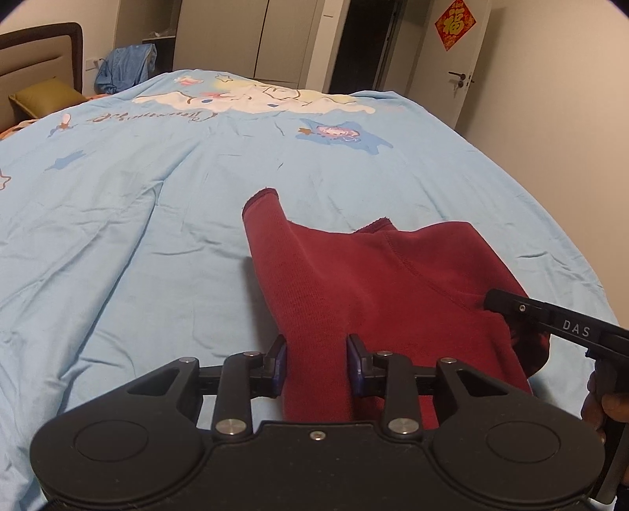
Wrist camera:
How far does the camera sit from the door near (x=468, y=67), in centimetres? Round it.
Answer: 157
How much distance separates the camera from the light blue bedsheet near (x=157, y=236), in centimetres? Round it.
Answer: 30
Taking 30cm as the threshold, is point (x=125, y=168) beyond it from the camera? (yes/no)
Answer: Yes.
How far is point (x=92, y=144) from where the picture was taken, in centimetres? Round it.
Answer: 47
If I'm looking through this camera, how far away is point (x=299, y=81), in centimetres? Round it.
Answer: 232
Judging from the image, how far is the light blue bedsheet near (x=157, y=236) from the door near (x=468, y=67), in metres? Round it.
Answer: 2.33
